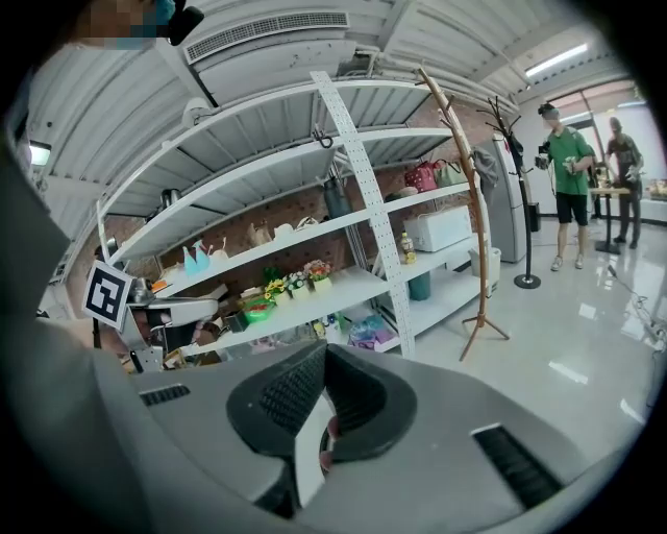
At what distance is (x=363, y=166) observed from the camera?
2.425 feet

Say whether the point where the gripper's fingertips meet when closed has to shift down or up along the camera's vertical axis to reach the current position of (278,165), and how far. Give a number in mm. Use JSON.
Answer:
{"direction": "up", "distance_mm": 586}

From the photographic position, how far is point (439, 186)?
38.36 inches

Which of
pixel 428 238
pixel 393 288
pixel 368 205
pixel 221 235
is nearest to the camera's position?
pixel 368 205

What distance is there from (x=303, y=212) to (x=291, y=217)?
12.0cm

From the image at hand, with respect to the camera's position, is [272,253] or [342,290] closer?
[342,290]

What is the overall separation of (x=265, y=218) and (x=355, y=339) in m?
1.222

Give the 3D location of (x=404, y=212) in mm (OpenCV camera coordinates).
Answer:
(741, -537, 1465)

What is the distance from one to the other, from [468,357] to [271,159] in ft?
5.263

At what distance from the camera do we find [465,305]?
1167 millimetres

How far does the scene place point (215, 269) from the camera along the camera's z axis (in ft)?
2.357

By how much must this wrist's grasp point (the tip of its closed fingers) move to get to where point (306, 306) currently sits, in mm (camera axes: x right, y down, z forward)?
(-140, 192, 830)

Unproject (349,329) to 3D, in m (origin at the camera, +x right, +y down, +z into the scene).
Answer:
(0.151, 0.519, 1.240)

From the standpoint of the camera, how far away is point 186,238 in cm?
116.0

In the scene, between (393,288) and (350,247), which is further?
(350,247)

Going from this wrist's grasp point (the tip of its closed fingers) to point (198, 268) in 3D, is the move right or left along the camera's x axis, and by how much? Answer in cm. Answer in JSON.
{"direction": "left", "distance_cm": 78.3}

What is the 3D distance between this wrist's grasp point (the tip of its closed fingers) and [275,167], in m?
0.912

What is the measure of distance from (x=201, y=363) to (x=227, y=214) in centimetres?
130.0

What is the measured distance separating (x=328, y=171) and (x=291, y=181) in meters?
0.299

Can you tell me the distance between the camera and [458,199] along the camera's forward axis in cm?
158.1

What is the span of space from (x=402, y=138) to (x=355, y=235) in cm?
83.3

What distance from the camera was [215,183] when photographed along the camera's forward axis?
2.078ft

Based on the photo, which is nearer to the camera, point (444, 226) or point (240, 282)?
point (444, 226)

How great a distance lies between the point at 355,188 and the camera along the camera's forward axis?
1.351 metres

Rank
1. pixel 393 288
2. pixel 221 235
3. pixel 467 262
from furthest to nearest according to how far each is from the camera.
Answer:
pixel 467 262, pixel 221 235, pixel 393 288

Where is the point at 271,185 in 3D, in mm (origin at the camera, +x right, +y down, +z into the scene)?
(-411, -556, 988)

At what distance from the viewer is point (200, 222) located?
3.397ft
